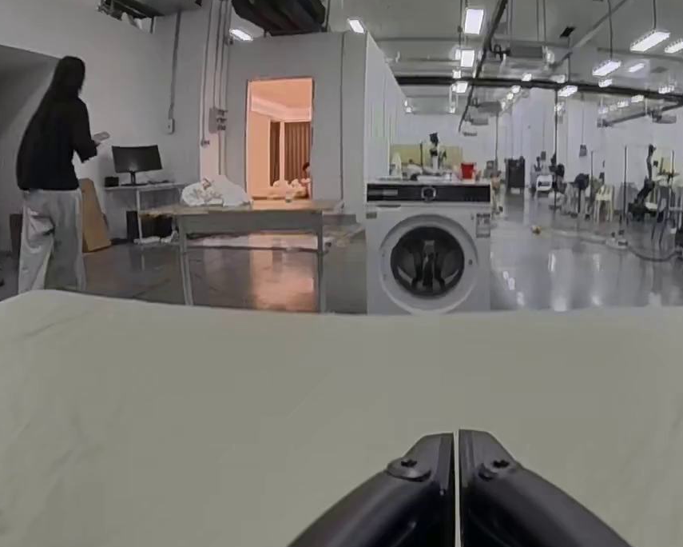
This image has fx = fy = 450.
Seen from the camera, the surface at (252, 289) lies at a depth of 3.63 m.
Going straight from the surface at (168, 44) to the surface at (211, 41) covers 0.72 m.
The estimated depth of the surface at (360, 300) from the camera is 3.26 m.
